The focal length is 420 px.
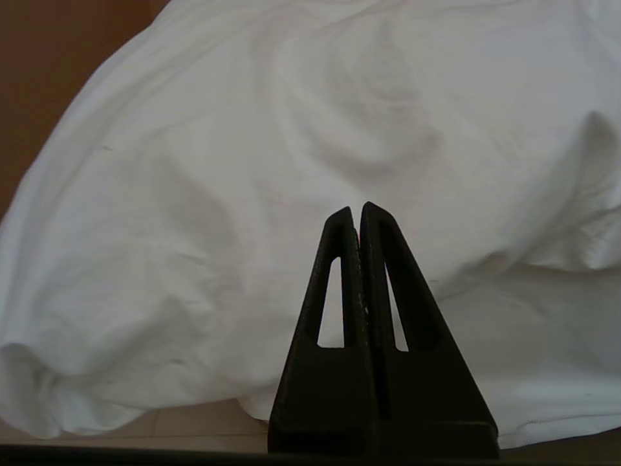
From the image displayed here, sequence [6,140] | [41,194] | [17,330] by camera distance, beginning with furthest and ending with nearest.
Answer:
[6,140] → [41,194] → [17,330]

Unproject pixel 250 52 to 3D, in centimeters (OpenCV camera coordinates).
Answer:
(-4.2, -12.6, 29.7)

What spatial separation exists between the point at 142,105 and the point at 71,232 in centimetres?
9.1

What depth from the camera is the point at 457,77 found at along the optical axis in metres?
0.281

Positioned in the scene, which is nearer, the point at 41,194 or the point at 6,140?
the point at 41,194

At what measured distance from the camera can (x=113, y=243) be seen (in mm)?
243

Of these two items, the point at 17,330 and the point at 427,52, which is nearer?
the point at 17,330

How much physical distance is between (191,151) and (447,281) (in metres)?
0.172

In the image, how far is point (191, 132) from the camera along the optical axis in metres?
0.259

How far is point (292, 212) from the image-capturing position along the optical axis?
0.246 metres

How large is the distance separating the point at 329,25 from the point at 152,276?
229mm

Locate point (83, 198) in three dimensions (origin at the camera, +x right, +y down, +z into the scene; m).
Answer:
(-0.130, -0.020, 0.244)

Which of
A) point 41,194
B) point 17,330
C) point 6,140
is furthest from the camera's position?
point 6,140

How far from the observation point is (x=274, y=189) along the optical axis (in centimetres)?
25.0

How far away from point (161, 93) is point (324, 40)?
0.124m

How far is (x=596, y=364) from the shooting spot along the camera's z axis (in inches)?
17.66

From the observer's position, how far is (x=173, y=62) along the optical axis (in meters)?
0.315

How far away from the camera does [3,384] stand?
225 mm

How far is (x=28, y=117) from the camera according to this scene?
4.302 feet

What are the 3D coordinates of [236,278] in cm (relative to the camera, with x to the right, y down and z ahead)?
(-4.2, 2.6, 24.2)

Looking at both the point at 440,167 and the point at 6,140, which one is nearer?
the point at 440,167

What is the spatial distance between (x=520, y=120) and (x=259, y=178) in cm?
17.0

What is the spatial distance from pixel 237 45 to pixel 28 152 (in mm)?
1301
